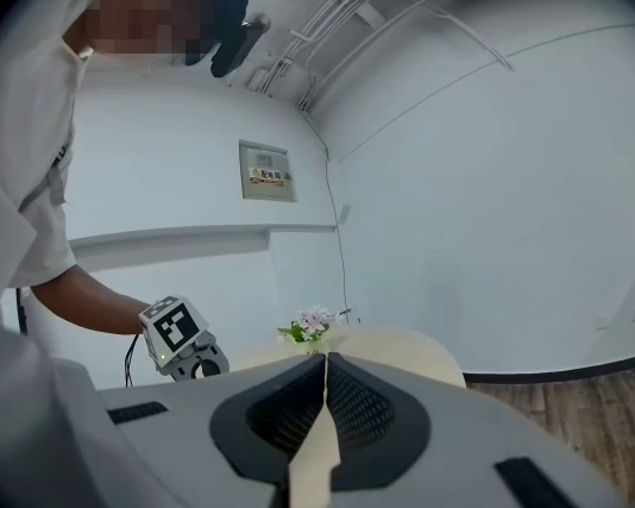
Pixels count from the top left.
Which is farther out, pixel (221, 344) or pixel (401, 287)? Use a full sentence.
In terms of distance to the camera, between pixel (221, 344) and pixel (401, 287) the larger belongs to pixel (401, 287).
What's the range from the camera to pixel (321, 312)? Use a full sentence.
The distance from the camera to pixel (321, 312) comes out to 56 centimeters.
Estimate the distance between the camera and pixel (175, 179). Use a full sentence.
The distance from the camera to pixel (175, 179) is 98 centimeters.
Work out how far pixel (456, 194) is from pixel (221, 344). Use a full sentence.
The actual distance between pixel (456, 194) and pixel (221, 344) is close to 185 centimeters.
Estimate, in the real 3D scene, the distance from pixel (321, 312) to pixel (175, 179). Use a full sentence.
distance from pixel (321, 312) to pixel (175, 179) is roughly 123 centimeters
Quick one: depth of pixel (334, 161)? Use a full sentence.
The range from the camera to pixel (334, 161) is 178 centimeters.
